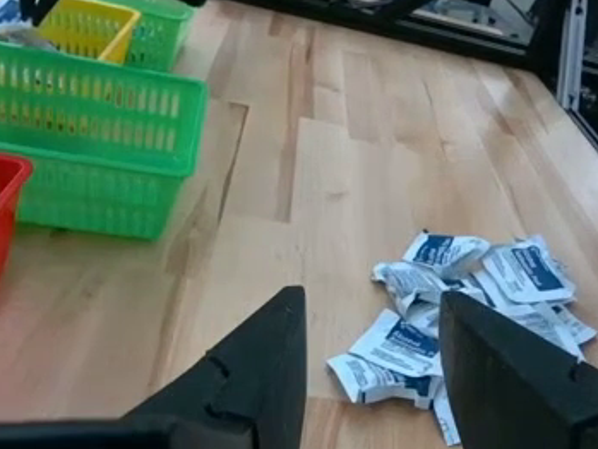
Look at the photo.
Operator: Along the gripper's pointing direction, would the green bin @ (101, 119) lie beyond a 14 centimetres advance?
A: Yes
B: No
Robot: A
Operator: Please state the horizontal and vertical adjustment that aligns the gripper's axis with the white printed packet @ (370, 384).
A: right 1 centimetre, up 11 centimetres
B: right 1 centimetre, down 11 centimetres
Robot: B
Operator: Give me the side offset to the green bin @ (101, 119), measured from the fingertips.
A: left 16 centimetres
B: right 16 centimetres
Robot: A
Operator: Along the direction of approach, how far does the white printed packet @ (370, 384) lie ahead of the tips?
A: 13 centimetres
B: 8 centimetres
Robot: A
